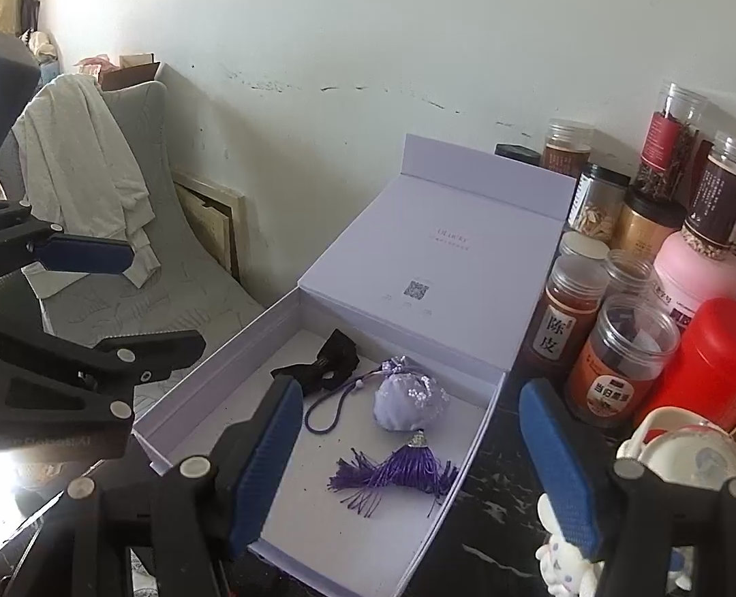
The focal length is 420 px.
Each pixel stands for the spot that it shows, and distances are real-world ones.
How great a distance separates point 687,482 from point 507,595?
0.548 ft

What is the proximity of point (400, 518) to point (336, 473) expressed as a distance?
6.4 cm

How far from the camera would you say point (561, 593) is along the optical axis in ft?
0.61

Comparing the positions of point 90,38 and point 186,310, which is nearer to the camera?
point 186,310

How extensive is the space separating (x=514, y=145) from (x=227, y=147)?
657mm

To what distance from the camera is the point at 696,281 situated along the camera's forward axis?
311 mm

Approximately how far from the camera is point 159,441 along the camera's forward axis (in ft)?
1.00

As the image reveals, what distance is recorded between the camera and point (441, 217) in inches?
18.84

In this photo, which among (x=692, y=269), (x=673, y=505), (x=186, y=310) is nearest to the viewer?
(x=673, y=505)

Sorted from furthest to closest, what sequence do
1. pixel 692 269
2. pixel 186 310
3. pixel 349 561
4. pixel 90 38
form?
1. pixel 90 38
2. pixel 186 310
3. pixel 692 269
4. pixel 349 561

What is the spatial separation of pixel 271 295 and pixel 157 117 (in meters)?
0.52

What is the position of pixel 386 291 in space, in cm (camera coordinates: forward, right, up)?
(41.0, 1.8, 0.7)

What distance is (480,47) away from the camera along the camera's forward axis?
18.60 inches

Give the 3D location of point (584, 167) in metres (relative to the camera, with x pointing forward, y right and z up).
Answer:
(0.419, 0.248, 0.150)

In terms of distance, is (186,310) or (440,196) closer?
(440,196)

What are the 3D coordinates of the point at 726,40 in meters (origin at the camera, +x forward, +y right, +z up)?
(0.274, 0.404, 0.293)

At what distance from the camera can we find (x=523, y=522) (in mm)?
289

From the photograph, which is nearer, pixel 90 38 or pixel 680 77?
pixel 680 77

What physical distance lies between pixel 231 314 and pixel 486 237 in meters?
0.63

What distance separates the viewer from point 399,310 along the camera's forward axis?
0.39 metres

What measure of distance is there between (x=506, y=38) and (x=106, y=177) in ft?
2.64

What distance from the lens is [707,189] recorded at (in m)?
0.29

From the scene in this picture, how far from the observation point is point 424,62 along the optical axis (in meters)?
0.53
